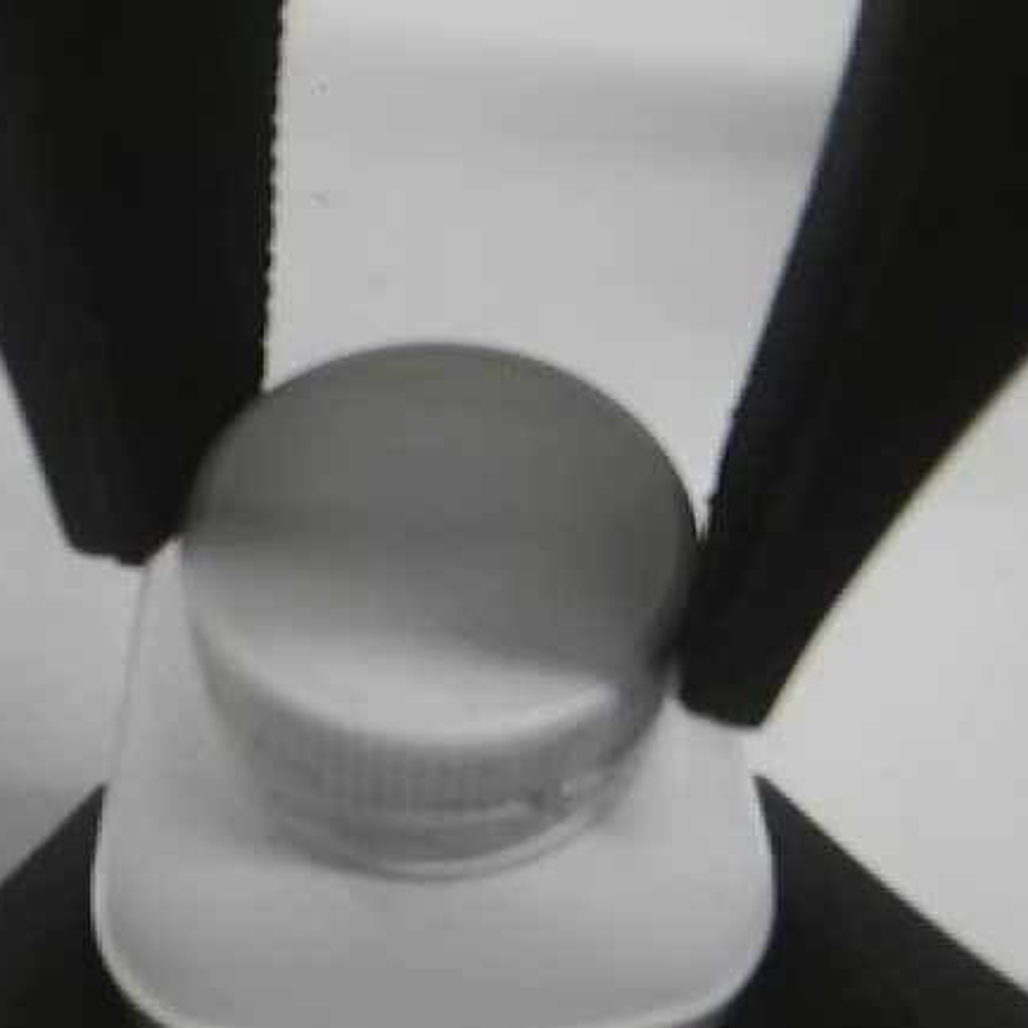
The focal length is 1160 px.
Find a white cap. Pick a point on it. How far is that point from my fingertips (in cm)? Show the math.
Where the fingertips would meet: at (432, 876), depth ~ 12.0 cm
White cap: at (440, 547), depth ~ 8.1 cm
Forward = object depth - fingertip depth = 8.1 - 12.0 = -3.9 cm
Right of the fingertips ~ 0.0 cm
Down from the fingertips ~ -3.4 cm
Distance = sqrt(forward**2 + right**2 + down**2) = sqrt((-3.9)**2 + 0.0**2 + (-3.4)**2) = 5.2 cm
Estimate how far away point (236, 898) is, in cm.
8.6
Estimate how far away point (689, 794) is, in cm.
9.3
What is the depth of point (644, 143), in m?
0.291
